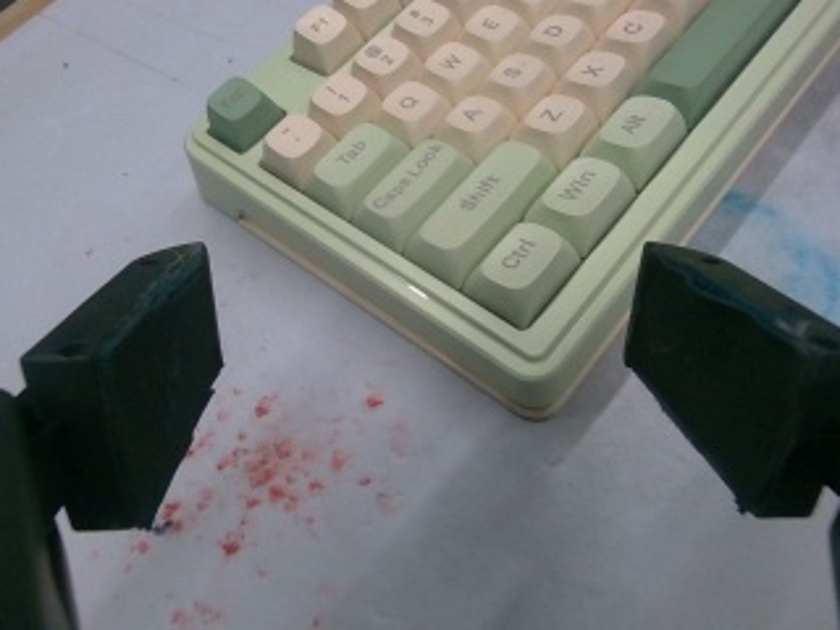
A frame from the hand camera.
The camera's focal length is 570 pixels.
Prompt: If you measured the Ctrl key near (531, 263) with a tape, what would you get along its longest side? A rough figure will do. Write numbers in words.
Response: One inch.

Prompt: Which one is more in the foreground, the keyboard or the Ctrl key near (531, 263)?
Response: The Ctrl key.

